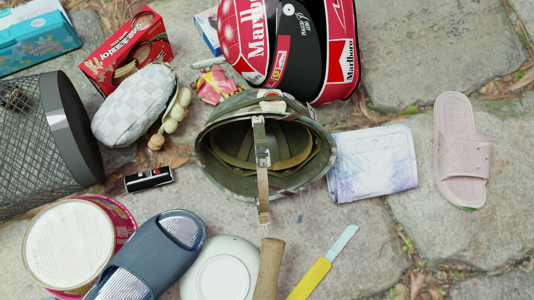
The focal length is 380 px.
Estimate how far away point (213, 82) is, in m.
0.707
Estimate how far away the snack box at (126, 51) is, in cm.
68.2
